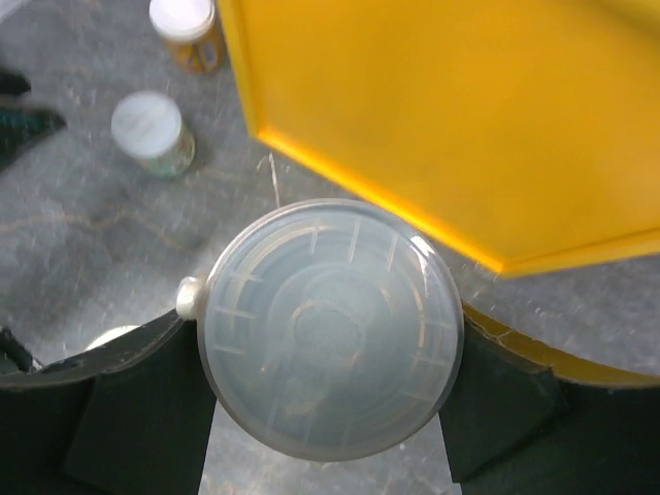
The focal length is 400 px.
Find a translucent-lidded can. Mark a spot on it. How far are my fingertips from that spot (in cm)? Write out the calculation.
Where the fingertips would meet: pixel (324, 294), depth ≈ 14.9 cm
Translucent-lidded can: pixel (150, 131), depth ≈ 39.5 cm
Forward = object depth - fingertip depth = 39.5 - 14.9 = 24.6 cm
Right of the fingertips ≈ -17.6 cm
Down from the fingertips ≈ -13.3 cm
Total distance = sqrt(forward^2 + right^2 + down^2) = sqrt(24.6^2 + (-17.6)^2 + (-13.3)^2) = 33.0 cm
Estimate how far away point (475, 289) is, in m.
0.470
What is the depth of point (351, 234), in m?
0.105
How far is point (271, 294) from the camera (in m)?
0.103
